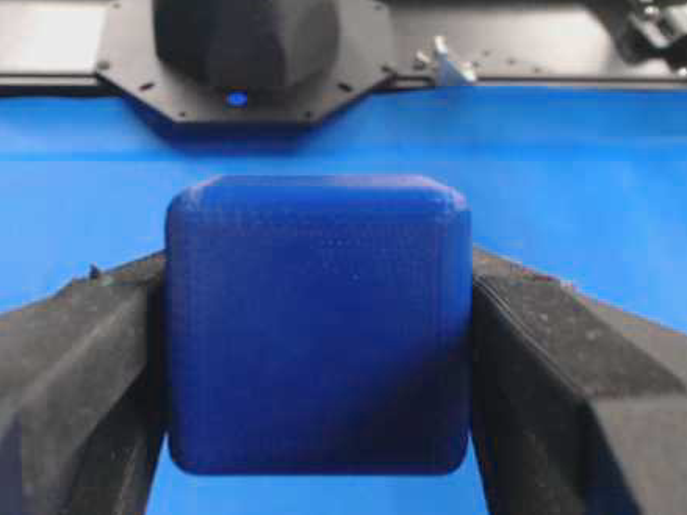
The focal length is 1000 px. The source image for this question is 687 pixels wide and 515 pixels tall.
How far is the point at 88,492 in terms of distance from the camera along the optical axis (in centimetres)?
13.0

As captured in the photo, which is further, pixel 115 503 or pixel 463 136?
pixel 463 136

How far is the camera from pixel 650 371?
0.331 feet

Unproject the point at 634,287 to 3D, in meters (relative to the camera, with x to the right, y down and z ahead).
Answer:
(0.160, 0.016, 0.556)

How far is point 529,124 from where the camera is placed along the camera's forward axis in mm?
649

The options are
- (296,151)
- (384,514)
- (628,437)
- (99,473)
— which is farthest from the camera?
(296,151)

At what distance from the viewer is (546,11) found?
2.553 ft

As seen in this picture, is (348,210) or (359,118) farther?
(359,118)

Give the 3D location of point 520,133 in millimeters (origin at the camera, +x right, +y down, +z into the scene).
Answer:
(114, -80, 647)

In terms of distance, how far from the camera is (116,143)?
61.3 centimetres

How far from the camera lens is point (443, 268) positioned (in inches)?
5.33

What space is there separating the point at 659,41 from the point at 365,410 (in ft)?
2.214

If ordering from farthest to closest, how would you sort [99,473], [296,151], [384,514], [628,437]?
[296,151] → [384,514] → [99,473] → [628,437]

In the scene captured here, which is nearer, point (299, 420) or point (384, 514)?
point (299, 420)

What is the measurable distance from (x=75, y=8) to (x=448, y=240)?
670 mm

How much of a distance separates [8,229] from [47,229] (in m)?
0.022

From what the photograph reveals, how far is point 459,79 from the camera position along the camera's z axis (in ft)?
2.131

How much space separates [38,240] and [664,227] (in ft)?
1.190

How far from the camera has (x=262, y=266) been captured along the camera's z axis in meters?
0.134

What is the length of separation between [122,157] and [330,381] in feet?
1.623

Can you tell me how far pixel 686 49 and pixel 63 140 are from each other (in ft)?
1.502

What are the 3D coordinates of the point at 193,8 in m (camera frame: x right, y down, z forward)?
(-0.091, -0.151, 0.598)

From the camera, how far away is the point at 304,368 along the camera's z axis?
137 millimetres
